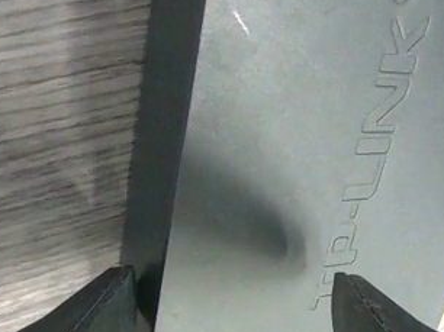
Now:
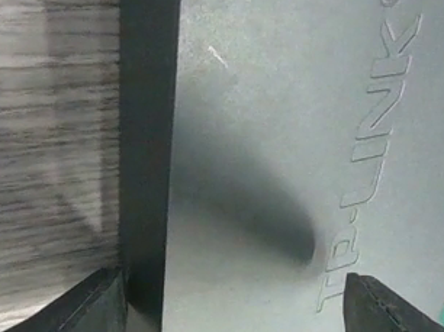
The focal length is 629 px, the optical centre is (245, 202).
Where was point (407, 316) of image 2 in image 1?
on the gripper
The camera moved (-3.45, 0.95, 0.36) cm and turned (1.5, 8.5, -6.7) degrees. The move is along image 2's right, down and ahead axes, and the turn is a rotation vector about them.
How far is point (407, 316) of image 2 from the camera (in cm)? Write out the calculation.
In image 1: it moves with the camera, so can't triangulate
Depth by eye ≈ 10.7 cm
